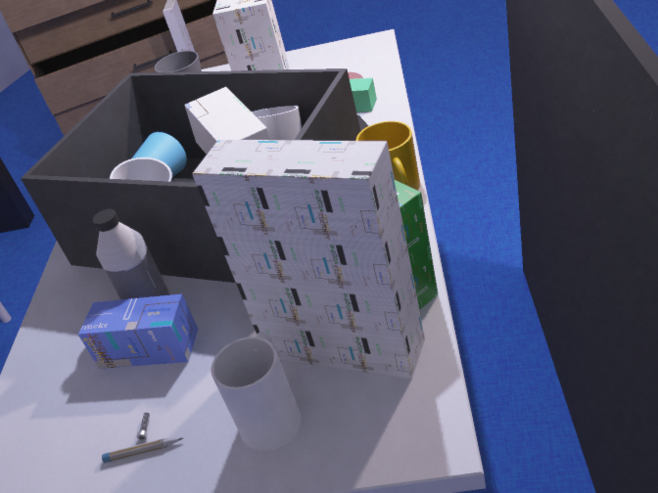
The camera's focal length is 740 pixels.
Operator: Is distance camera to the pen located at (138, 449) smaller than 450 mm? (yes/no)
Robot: No
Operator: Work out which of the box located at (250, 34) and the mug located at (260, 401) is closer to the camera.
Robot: The mug
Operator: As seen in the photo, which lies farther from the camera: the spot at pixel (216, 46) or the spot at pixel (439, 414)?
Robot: The spot at pixel (216, 46)
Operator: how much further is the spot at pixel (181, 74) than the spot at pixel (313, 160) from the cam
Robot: Approximately 497 mm
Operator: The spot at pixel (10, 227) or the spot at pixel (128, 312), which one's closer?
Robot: The spot at pixel (128, 312)
